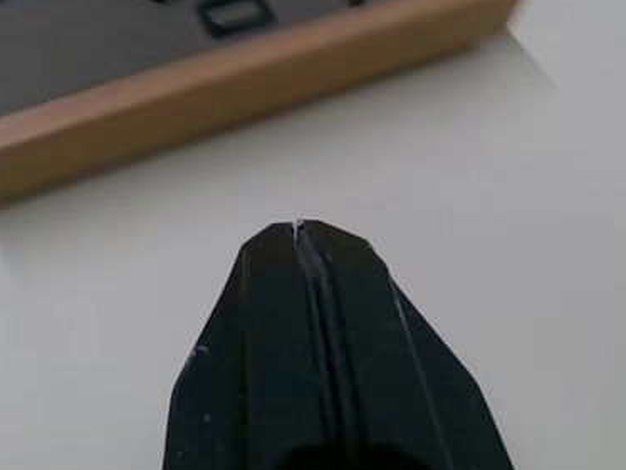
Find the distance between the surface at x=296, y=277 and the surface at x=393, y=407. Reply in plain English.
Around 20 millimeters, point to point.

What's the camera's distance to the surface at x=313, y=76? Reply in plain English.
The surface at x=313, y=76 sits about 185 millimeters away.

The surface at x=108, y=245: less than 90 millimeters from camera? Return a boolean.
False

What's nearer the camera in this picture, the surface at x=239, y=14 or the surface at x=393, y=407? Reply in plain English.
Should be the surface at x=393, y=407.

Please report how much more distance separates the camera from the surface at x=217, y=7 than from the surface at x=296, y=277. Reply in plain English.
Approximately 100 millimeters.

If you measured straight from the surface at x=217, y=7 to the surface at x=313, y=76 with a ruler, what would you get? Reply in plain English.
33 millimeters

